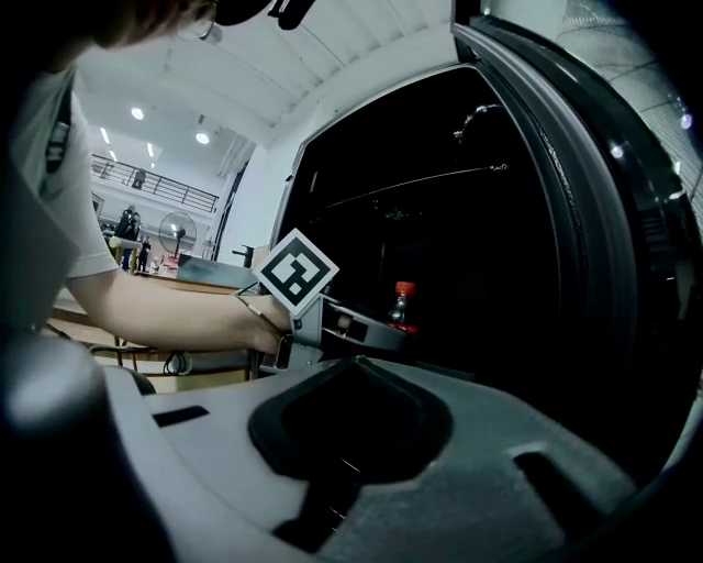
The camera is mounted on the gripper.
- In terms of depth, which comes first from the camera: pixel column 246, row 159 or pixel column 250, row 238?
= pixel column 250, row 238
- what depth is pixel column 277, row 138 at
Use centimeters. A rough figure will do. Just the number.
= 192
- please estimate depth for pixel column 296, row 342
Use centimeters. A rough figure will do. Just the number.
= 16
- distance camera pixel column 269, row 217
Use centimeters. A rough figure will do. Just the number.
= 127
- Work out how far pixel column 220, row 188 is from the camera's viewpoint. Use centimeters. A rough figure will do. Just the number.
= 575
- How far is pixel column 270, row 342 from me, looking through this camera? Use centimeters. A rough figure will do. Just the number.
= 18
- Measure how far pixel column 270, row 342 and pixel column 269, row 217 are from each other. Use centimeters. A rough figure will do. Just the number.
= 137
